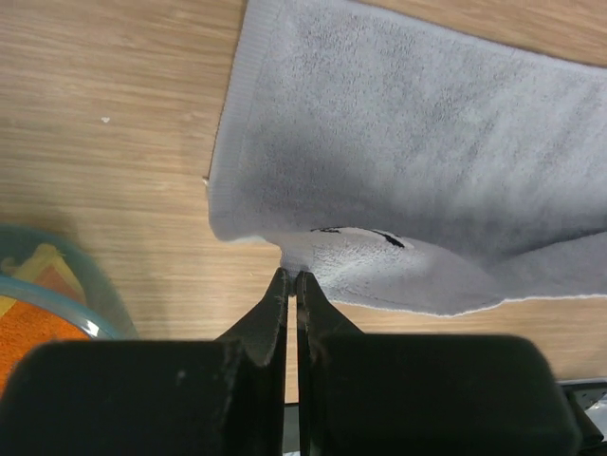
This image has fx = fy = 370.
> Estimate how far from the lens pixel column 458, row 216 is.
I'd say 0.287 metres.
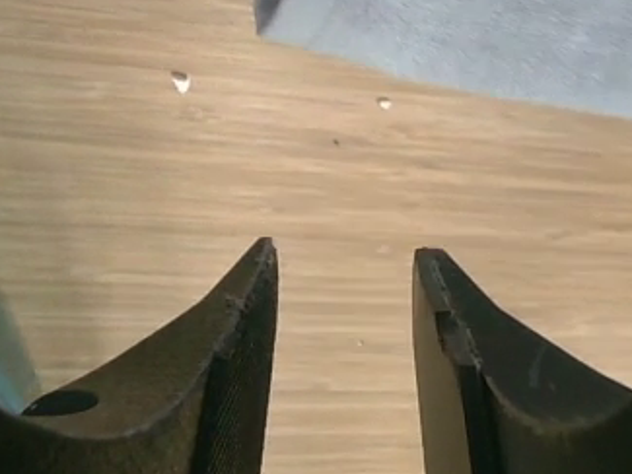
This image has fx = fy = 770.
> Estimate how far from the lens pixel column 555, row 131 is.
I'd say 0.266 metres.
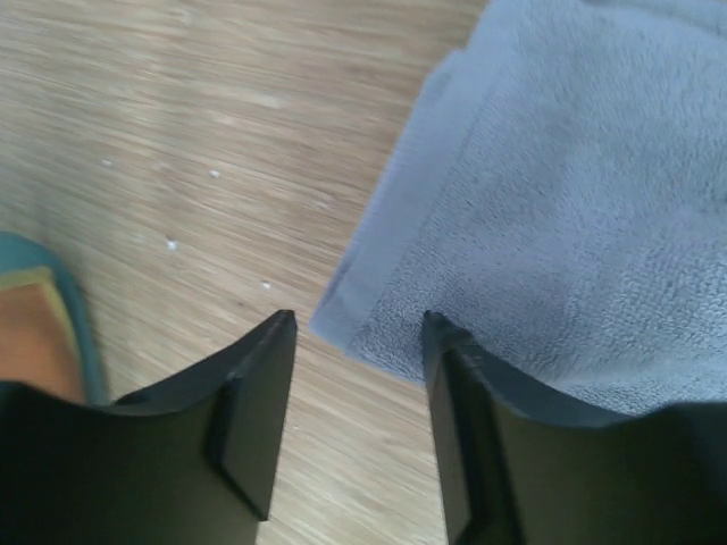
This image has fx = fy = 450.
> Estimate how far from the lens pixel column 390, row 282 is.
I'd say 0.157 metres.
